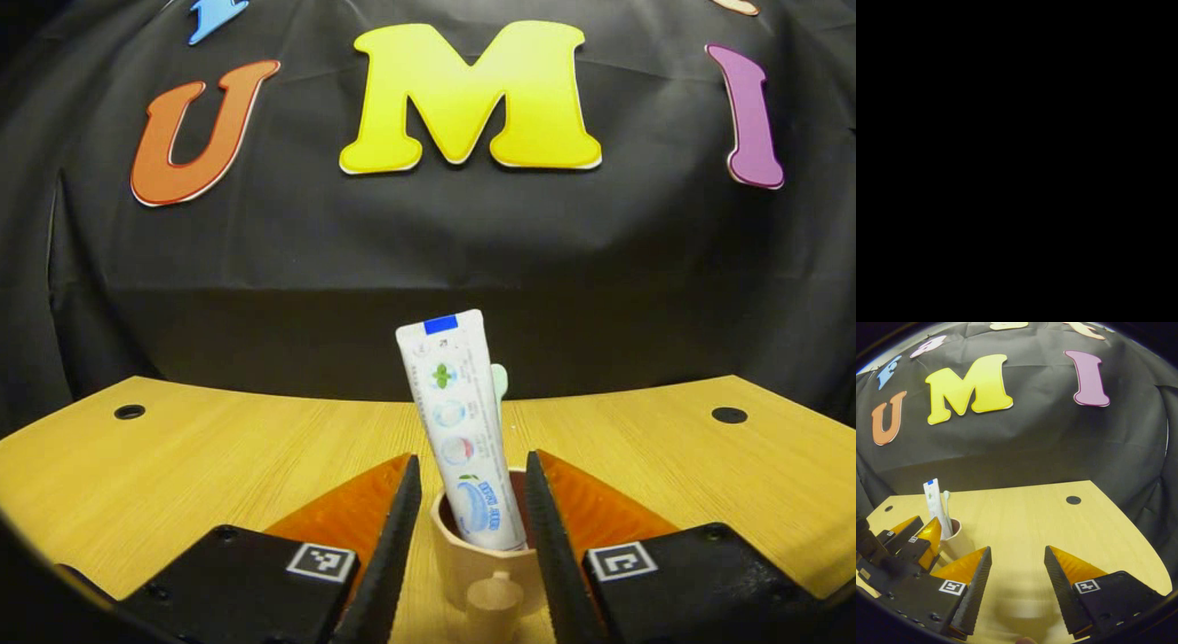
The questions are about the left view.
How far is the toothpaste at column 463, row 425 from me, looking through this camera? Roughly is fine. Tell me briefly. -> Estimated at 6 inches.
Measure how far the toothpaste at column 463, row 425 and the spot at pixel column 632, row 235 are from each other. Roughly is fine. Tell me briefly. -> Roughly 15 inches in a straight line.
Along the viewing direction, how far away is the spot at pixel column 330, row 438? Roughly is fine. Tell me briefly. -> Looks like 15 inches.
Where along the depth axis is the spot at pixel column 555, row 159, counting from the camera? Roughly is fine. Tell me briefly. -> Depth: 15 inches.
Please tell me the depth of the spot at pixel column 329, row 142 as seen from the camera. Roughly is fine. Tell me briefly. -> About 17 inches from the camera.
For the log: distance between the spot at pixel column 483, row 275 and the spot at pixel column 333, row 345? Roughly is fine. Tell me briefly. -> roughly 8 inches
In this photo, does the spot at pixel column 483, row 275 lie less than 10 inches from the point the shot was taken from? -> no
